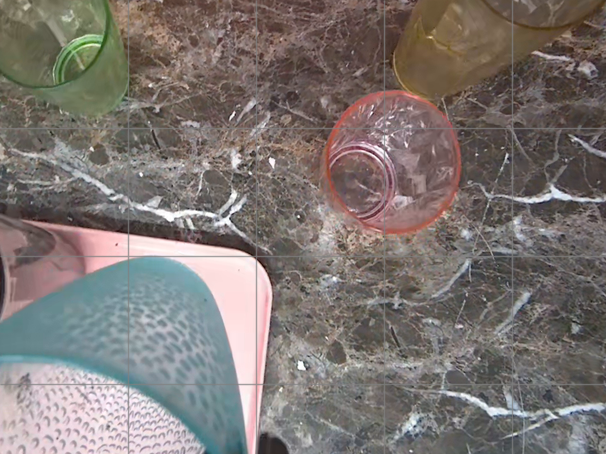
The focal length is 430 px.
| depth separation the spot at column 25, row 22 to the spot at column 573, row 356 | 10.7 cm |
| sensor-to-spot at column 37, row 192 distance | 32.6 cm |
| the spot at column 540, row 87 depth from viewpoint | 39.1 cm |
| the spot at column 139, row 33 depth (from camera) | 34.4 cm |
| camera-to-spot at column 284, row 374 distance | 34.9 cm |
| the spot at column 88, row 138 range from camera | 33.4 cm |
